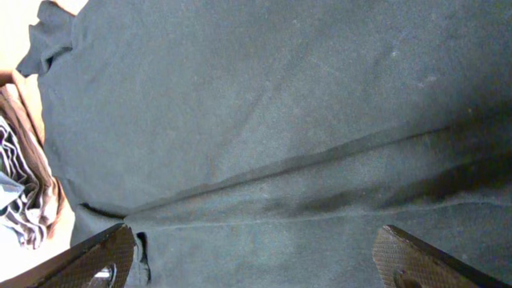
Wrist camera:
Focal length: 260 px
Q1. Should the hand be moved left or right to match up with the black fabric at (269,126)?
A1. right

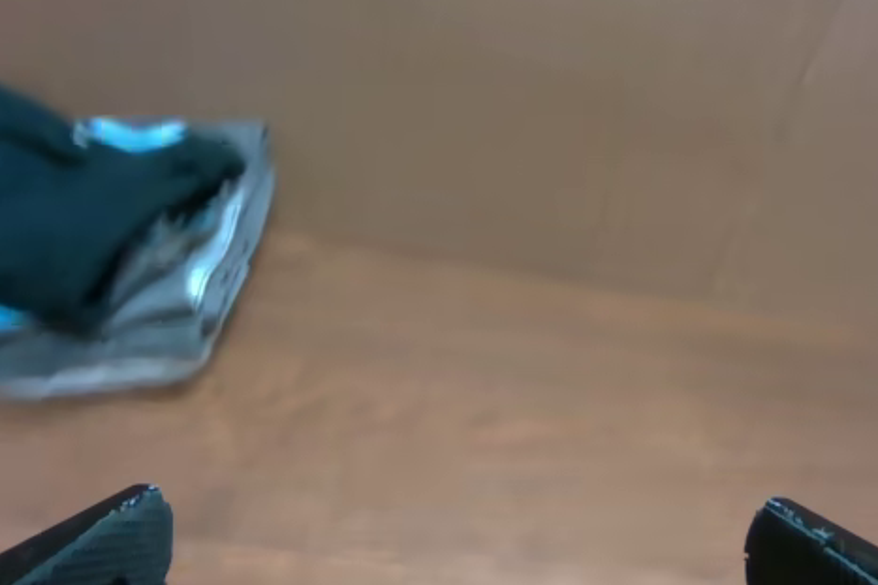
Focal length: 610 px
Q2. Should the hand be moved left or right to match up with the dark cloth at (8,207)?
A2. left

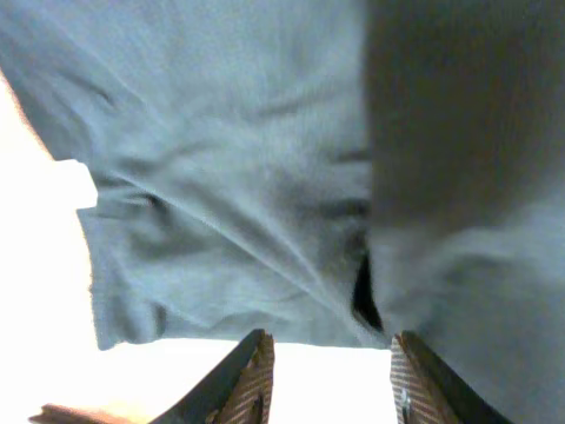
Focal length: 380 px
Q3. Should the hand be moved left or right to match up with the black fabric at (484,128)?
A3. right

